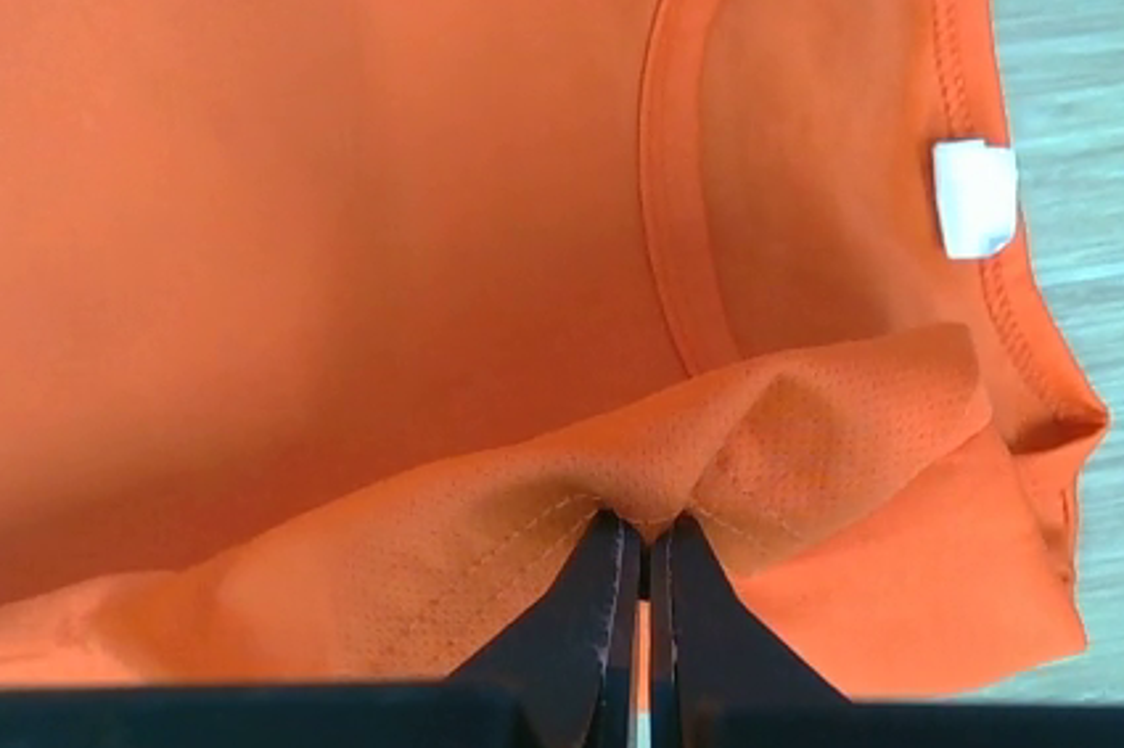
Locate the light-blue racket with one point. Not visible.
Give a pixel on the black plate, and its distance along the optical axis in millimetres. Not in frame.
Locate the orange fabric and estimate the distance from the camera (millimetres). (688, 471), 149 mm
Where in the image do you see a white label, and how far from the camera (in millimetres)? (974, 194), 234 mm
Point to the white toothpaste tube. Not in the image.
